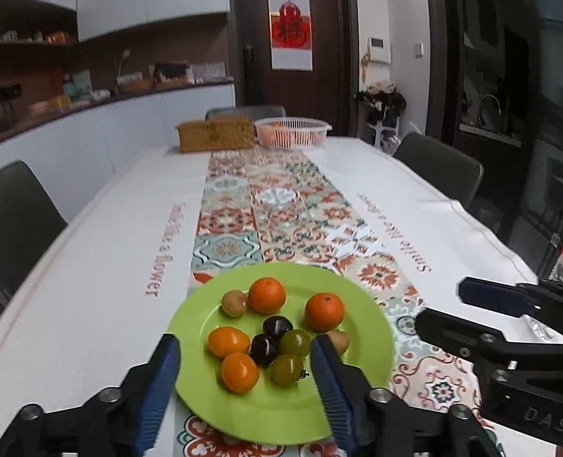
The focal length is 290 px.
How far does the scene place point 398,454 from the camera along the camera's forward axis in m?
0.05

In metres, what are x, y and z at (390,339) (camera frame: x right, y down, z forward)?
(0.108, 0.102, 0.250)

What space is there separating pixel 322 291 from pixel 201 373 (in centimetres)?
16.2

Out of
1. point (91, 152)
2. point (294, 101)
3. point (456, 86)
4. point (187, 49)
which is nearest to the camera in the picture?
point (91, 152)

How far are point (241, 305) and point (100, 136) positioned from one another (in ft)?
5.79

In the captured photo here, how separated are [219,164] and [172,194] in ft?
0.75

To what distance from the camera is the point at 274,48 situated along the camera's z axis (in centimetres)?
199.4

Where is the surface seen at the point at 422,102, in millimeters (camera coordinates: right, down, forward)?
(991, -895, 1712)

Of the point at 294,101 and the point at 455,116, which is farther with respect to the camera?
the point at 294,101

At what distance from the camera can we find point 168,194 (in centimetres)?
60.9

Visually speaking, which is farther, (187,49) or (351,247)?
(187,49)

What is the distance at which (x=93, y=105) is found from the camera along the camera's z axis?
4.694ft

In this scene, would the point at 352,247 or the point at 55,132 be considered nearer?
the point at 352,247

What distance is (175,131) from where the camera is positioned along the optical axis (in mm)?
1742

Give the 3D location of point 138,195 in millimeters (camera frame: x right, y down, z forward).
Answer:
(-328, -84, 611)

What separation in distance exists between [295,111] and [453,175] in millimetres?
1849

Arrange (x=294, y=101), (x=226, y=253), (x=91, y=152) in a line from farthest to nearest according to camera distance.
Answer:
(x=294, y=101), (x=91, y=152), (x=226, y=253)

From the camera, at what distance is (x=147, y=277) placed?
354mm

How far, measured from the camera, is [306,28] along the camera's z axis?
1938mm

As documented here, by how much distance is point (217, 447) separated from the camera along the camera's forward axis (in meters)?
0.17

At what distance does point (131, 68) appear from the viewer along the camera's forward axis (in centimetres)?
167.7

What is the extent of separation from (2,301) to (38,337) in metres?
0.59

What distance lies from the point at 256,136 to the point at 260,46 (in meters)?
1.49
